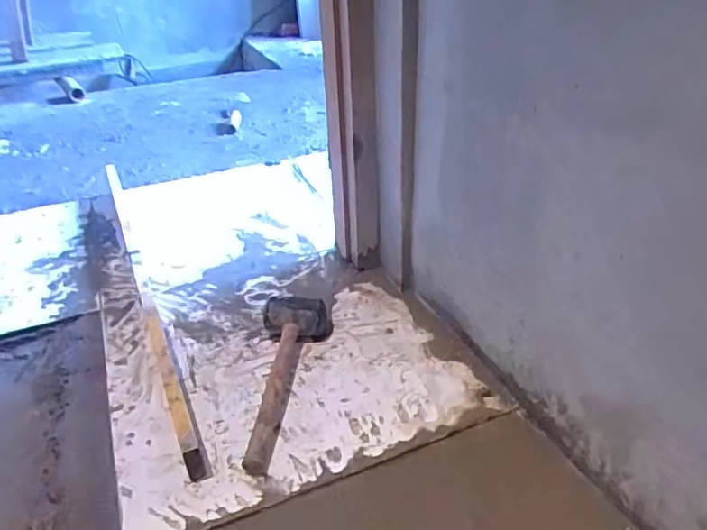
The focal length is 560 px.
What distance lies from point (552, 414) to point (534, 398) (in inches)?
1.23

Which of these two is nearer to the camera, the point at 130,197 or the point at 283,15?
the point at 130,197

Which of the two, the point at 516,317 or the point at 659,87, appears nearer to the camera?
the point at 659,87

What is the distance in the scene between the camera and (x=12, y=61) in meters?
2.18

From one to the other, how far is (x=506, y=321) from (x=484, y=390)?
107 millimetres

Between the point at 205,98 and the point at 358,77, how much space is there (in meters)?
1.45

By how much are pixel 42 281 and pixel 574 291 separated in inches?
35.94

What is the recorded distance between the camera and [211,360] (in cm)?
84.3

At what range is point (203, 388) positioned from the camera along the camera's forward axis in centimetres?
79.4

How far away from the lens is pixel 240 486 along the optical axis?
0.66m

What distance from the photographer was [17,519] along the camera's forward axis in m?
0.67

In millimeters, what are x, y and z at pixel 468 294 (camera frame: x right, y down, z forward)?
(168, 43, 825)

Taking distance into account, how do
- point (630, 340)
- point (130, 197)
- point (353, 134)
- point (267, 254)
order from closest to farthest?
point (630, 340), point (353, 134), point (267, 254), point (130, 197)

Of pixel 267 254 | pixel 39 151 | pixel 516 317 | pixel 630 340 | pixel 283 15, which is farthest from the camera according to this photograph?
pixel 283 15

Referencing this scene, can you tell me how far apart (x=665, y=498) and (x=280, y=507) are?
40.2 centimetres

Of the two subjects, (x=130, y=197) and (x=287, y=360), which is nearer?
(x=287, y=360)

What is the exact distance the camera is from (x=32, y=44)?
2.30 meters

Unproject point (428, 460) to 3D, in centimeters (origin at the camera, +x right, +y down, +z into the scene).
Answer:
(9.2, 23.9, 69.0)

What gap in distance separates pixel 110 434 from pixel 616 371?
617mm

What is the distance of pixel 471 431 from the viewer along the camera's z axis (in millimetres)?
722

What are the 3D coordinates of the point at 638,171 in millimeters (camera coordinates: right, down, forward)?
(257, -84, 509)

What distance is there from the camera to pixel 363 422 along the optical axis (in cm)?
73.8

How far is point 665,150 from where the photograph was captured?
487mm
